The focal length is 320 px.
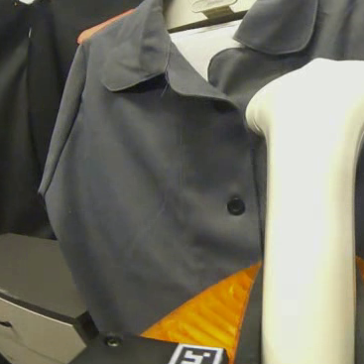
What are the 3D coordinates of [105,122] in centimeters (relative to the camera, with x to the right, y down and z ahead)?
(-8.3, -6.6, 33.4)

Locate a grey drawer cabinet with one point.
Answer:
(10, 286)

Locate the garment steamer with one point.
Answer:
[311, 236]

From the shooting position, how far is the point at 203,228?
281 millimetres

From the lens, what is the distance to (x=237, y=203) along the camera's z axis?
0.871ft

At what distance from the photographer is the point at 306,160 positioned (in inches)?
4.82

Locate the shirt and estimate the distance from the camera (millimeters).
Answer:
(178, 156), 292 millimeters

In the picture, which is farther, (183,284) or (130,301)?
(130,301)

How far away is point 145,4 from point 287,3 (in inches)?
6.70

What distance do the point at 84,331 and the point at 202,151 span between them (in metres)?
0.315

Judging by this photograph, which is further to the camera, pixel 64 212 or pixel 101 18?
pixel 101 18

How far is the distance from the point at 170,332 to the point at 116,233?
240 mm

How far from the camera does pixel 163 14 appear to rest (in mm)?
323

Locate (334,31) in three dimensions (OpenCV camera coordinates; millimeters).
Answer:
(125, -151, 230)

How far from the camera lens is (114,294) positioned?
0.336m

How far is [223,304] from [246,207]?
0.157 meters

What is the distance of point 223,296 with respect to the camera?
0.119 meters

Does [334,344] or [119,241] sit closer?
[334,344]

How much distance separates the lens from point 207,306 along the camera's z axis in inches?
4.47

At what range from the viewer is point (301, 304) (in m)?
0.094
